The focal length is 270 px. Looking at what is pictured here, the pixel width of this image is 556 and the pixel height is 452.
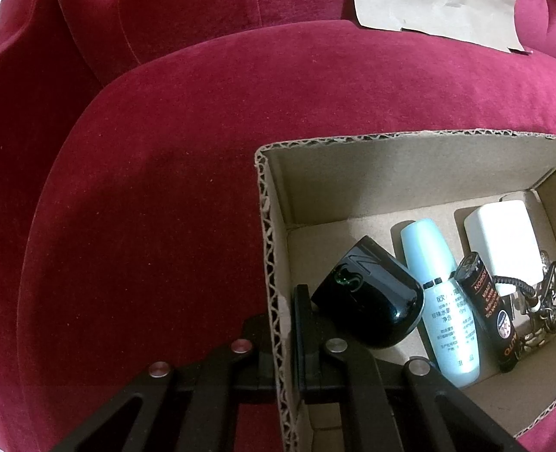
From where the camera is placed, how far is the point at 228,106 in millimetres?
199

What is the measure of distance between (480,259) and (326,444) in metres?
0.117

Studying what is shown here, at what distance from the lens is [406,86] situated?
184mm

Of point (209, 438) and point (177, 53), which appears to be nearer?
point (209, 438)

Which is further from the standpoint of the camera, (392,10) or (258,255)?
(392,10)

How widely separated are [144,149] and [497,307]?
259 millimetres

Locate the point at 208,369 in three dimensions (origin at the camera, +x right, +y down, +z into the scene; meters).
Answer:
(-0.021, 0.042, 0.068)

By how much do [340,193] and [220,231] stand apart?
0.074 meters

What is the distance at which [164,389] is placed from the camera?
2.31 inches

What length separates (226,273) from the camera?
14.2 cm

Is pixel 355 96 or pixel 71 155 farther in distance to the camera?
pixel 71 155

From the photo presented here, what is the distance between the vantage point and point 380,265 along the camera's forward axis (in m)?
0.099

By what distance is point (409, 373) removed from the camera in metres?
0.062

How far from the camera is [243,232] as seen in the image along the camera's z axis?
0.493 ft

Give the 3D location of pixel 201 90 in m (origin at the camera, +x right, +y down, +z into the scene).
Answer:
(-0.071, -0.123, 0.215)

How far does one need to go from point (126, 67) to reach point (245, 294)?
14.37 inches

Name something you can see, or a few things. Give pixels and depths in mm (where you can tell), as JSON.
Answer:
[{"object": "glossy black case", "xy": [370, 306], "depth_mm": 92}, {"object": "cardboard box", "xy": [267, 229]}, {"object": "pale blue bottle", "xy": [441, 298], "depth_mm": 103}, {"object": "white block", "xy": [502, 235], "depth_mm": 103}, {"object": "cord", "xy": [543, 306]}, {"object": "slim dark tube", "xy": [491, 315], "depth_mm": 90}]

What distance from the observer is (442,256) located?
0.110 metres
